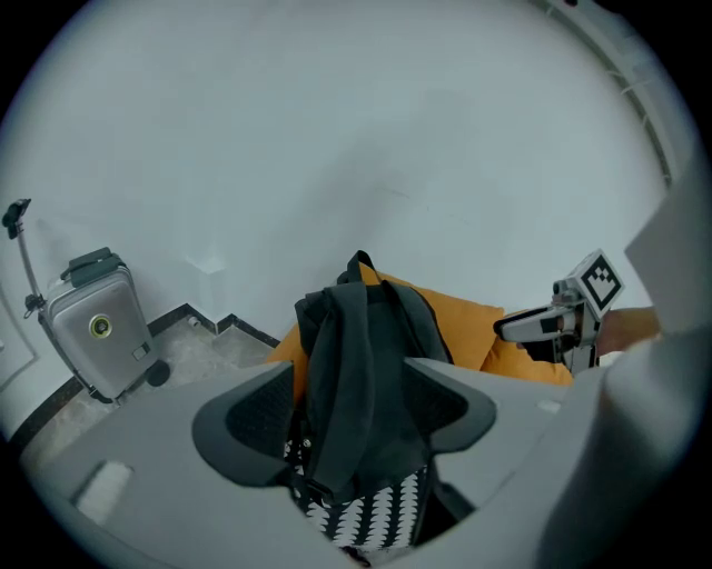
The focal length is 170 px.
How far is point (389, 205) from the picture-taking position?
0.55m

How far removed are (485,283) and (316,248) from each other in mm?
694

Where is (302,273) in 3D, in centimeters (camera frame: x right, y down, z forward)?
(-22.5, -3.7, 70.1)

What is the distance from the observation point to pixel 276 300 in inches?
30.77

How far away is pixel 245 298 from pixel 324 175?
0.74 metres

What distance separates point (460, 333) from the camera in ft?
1.47

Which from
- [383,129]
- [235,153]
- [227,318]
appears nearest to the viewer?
[383,129]

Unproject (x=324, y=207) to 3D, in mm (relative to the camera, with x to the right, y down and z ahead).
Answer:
(-112, -279, 586)

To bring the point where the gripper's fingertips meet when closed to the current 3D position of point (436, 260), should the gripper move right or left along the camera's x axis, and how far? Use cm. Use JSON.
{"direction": "right", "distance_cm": 29.7}

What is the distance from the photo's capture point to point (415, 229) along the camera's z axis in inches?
22.04

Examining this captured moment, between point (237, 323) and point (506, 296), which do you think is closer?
point (506, 296)

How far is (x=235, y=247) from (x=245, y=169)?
14.46 inches

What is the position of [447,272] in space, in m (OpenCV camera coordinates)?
(0.355, -0.037, 0.590)

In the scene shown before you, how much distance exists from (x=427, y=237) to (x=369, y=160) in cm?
33.8

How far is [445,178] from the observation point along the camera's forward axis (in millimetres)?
478

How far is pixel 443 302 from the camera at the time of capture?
487 mm

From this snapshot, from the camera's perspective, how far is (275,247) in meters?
0.68

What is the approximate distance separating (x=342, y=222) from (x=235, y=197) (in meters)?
0.52

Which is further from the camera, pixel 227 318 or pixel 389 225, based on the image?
pixel 227 318

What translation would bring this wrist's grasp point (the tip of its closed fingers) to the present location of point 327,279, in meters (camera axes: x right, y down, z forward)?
(-0.119, -0.066, 0.576)

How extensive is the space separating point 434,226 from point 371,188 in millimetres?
259

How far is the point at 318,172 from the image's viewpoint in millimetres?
543

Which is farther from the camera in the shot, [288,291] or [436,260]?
[288,291]

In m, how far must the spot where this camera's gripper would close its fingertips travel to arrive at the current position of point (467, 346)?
0.50

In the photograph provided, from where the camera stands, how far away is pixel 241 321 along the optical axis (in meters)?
0.92

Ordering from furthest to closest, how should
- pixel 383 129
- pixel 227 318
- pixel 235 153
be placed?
1. pixel 227 318
2. pixel 235 153
3. pixel 383 129

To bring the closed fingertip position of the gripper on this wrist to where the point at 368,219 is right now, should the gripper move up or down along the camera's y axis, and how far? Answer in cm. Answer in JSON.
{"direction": "up", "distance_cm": 27.9}
